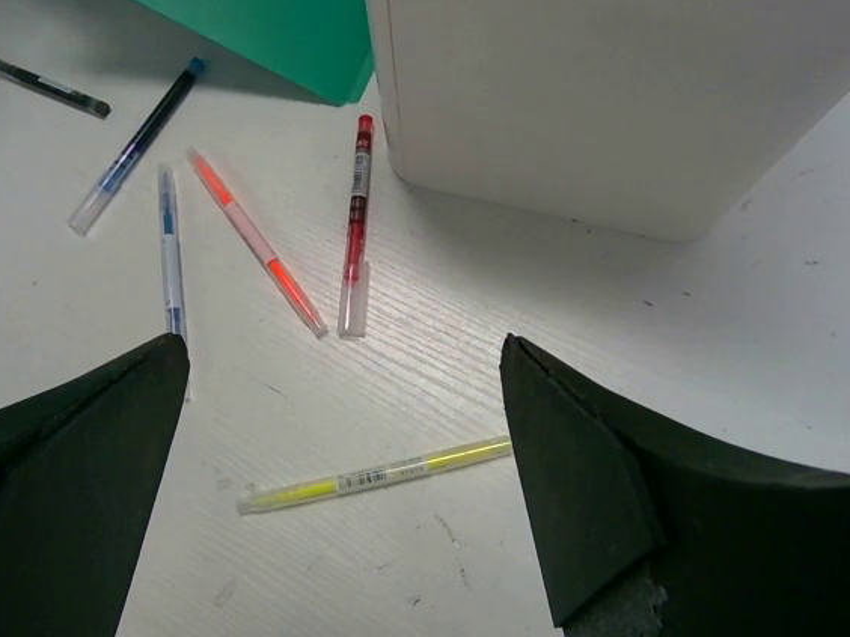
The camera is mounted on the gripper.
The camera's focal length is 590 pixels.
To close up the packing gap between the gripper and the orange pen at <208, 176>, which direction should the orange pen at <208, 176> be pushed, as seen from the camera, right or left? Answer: right
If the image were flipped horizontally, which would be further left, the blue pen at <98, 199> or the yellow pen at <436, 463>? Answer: the yellow pen
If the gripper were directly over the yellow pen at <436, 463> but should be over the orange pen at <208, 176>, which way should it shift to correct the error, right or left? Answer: left
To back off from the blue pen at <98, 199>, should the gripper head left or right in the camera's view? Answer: right
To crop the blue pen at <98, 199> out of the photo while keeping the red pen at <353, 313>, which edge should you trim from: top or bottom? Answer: top
